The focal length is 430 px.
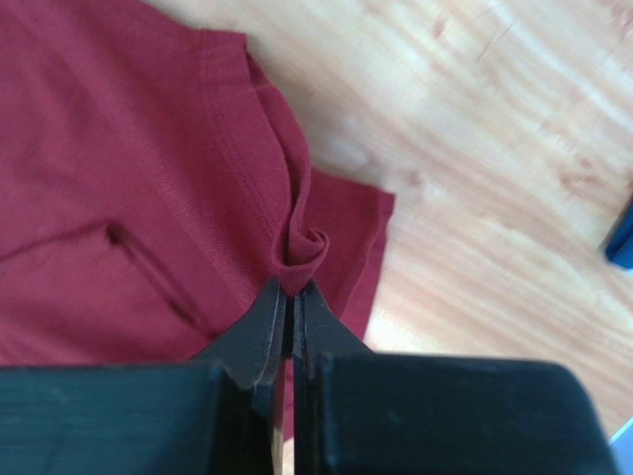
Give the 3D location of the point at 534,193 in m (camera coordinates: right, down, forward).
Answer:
(0.136, -0.028, 0.276)

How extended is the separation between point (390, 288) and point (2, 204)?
0.242 meters

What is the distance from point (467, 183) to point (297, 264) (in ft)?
0.560

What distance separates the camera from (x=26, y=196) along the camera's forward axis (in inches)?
9.15

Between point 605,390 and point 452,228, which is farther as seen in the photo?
point 605,390

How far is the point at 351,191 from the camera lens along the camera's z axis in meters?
0.259

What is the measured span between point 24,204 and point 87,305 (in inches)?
2.74

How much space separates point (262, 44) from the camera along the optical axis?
22.8 cm

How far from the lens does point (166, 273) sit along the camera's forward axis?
255 millimetres

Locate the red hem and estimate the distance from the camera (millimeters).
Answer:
(306,247), 138 millimeters

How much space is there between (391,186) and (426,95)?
2.18 inches

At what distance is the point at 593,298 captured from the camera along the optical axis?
306 mm

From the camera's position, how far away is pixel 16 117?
0.220m

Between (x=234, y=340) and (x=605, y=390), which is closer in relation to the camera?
(x=234, y=340)

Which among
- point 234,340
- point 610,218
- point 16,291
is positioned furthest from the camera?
point 610,218

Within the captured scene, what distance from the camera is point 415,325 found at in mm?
297

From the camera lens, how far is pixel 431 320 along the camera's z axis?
29.7 centimetres

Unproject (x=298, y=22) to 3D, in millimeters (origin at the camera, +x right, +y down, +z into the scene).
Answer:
(-10, -115, 227)
